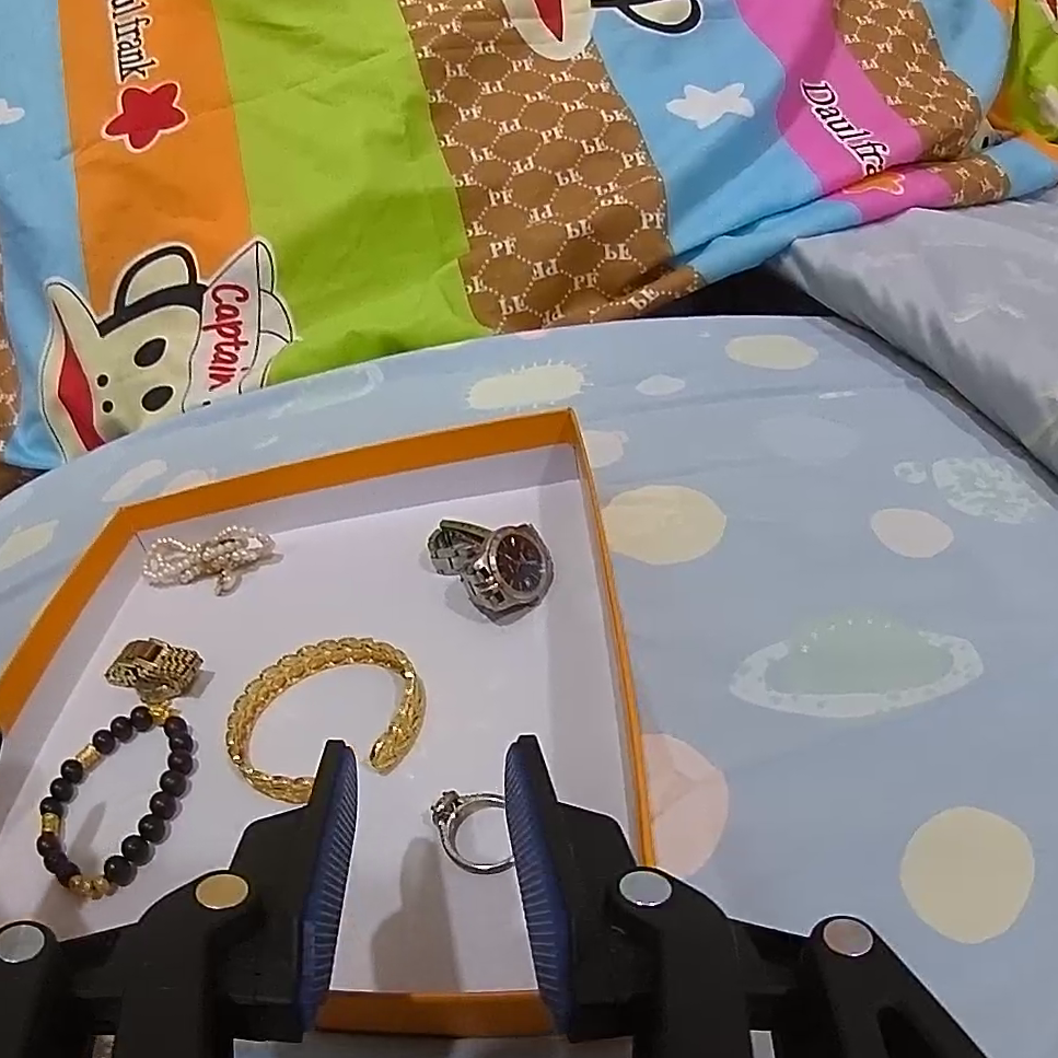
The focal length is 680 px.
gripper opening for the watch at (508, 568)	2.6 cm.
